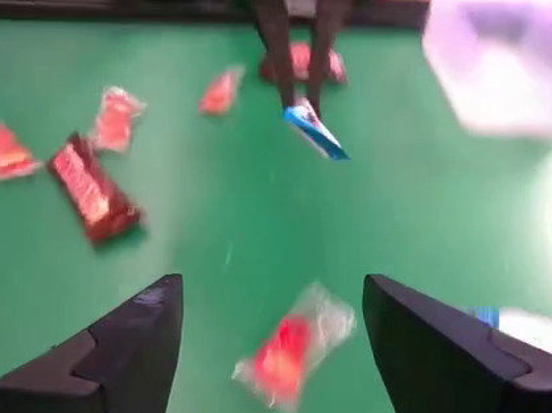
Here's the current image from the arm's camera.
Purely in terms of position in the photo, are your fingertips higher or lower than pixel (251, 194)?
The fingertips are lower in the photo.
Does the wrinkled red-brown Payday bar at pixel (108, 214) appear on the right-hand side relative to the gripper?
Nope
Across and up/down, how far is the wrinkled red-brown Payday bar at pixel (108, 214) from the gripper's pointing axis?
You'd move 0.101 m left and 0.038 m down.
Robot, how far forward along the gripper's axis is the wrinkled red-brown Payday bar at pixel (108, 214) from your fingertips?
Estimated 0.175 m.
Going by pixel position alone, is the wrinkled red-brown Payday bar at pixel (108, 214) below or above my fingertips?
In the photo, the wrinkled red-brown Payday bar at pixel (108, 214) is above the fingertips.
